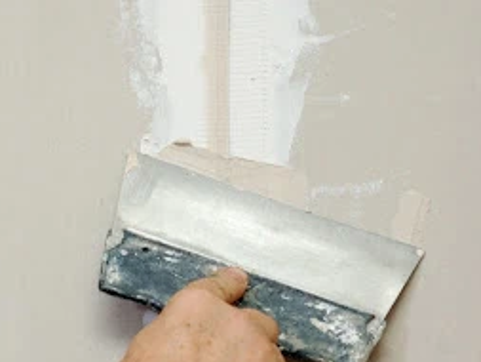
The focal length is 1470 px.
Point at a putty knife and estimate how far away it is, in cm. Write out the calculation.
Location: (263, 242)
Endpoints: (118, 212), (388, 307)
Span in pixels = √((388 − 118)² + (307 − 212)²) = 286 px
Physical span ≈ 19.0 cm
Depth = focal length × physical span / span in pixels = 1470 × 19.0 / 286 = 97.7 cm
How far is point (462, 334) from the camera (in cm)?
98.1
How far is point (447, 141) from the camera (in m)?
0.986
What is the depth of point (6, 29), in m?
1.046
